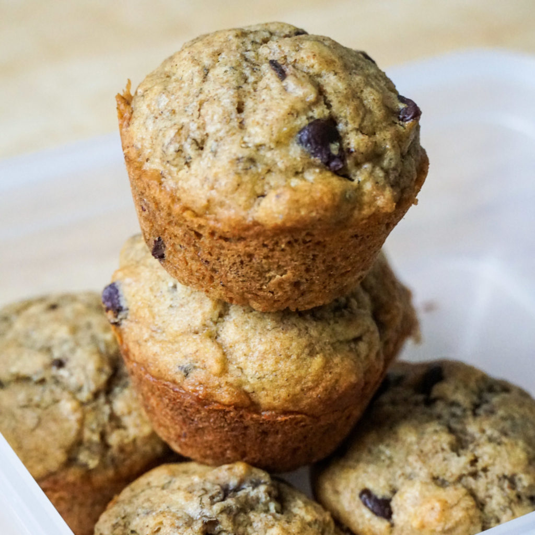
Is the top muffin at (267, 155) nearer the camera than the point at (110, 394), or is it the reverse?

top muffin at (267, 155)

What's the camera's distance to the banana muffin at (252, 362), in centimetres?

18.3

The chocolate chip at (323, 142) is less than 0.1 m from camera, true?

No

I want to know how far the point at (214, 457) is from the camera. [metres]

0.200

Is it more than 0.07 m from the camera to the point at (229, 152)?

Yes

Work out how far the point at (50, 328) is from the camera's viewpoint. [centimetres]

22.2

